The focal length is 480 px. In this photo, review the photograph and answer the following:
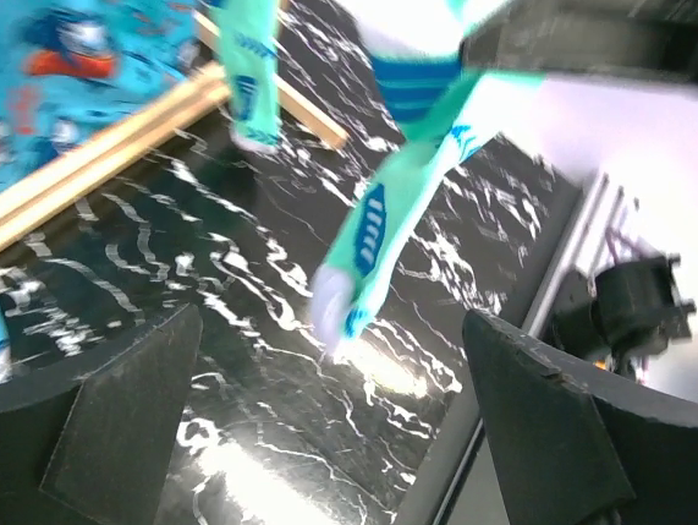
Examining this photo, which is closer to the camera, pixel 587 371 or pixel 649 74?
pixel 587 371

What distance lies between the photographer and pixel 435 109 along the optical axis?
0.638ft

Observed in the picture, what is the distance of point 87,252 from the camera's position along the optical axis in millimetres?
412

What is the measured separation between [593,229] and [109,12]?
63.0 cm

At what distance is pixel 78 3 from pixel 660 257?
20.39 inches

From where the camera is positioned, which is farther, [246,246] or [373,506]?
[246,246]

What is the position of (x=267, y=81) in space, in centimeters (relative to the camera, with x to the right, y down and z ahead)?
(-7.2, -15.9, 41.5)

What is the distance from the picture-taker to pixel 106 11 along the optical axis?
1.192ft

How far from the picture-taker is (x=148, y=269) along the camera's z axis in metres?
0.42

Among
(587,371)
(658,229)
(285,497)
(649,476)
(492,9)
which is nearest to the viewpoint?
(649,476)

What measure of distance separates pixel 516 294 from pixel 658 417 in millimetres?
530

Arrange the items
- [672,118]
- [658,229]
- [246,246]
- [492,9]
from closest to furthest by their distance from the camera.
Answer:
[492,9] → [246,246] → [672,118] → [658,229]

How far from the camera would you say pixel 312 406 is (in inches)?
16.70

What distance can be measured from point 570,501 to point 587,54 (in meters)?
0.15

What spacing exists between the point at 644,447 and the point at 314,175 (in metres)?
0.49

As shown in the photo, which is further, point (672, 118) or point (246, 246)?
point (672, 118)

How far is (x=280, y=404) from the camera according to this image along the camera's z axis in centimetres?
41.5

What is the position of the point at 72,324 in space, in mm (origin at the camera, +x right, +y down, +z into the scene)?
(-227, 51, 382)

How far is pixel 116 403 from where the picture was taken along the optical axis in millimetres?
94

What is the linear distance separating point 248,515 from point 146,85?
37.1 cm

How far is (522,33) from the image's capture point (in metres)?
0.17

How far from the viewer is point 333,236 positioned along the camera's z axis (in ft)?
1.68

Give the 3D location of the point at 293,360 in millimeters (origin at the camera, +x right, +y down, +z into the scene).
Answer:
(-51, 90, 437)
